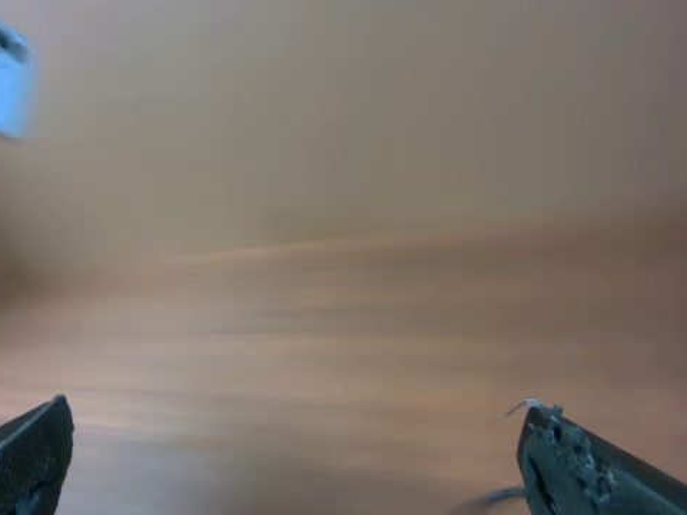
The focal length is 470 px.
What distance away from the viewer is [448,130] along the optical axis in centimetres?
58.2

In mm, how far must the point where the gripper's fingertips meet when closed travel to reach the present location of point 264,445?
285

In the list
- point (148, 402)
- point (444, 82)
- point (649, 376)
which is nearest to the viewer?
point (649, 376)

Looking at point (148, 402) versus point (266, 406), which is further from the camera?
point (148, 402)

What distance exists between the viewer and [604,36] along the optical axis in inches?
19.65

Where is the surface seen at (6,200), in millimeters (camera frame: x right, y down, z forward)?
(-665, -112, 849)

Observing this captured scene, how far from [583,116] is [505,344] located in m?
0.299

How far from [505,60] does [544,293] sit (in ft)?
0.867

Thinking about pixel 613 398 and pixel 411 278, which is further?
pixel 411 278

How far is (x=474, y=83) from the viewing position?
1.800 ft

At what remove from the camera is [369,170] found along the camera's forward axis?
632mm

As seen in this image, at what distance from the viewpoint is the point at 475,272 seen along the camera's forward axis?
51.1cm

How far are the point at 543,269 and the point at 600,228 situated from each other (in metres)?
0.105

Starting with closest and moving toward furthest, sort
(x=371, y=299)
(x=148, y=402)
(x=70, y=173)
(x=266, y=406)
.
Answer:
1. (x=266, y=406)
2. (x=148, y=402)
3. (x=371, y=299)
4. (x=70, y=173)

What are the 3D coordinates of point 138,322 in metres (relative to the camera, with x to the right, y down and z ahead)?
(-0.273, 0.087, 0.593)

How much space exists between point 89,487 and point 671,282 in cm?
51.2

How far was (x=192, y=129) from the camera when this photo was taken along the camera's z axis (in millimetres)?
669

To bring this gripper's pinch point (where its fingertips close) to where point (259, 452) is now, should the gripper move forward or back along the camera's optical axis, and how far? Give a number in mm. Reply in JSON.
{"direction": "forward", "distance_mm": 253}

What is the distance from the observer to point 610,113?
0.532m

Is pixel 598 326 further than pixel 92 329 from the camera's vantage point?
No

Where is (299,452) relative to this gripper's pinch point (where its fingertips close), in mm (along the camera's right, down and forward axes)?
(-23, 109, 245)

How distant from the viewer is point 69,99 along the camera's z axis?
0.698 meters

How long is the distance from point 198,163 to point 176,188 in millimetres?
64

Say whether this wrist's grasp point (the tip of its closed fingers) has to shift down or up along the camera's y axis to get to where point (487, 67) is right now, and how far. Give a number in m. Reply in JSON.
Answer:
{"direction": "up", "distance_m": 0.248}

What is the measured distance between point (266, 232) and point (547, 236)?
393 mm

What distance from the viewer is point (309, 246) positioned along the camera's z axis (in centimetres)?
68.0

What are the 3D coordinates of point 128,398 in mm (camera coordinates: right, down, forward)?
(-217, 142, 448)
